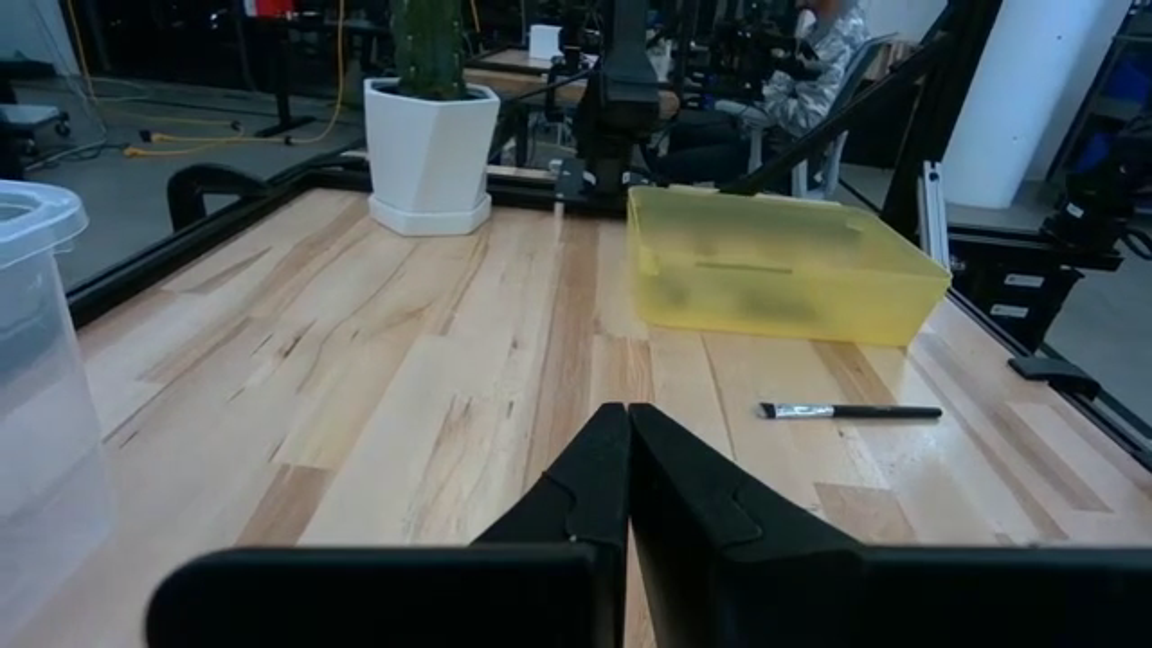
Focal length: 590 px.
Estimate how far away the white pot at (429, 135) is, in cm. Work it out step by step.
Physical span ≈ 13.4 cm
Edge pixels: (432, 101), (432, 234)
Span in the image = 234 - 101 = 133 px
Distance = focal length · physical span / span in the image = 590 · 13.4 / 133 = 59.4 cm
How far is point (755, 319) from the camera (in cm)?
48.5
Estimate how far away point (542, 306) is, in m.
0.497
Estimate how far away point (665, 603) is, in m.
0.079
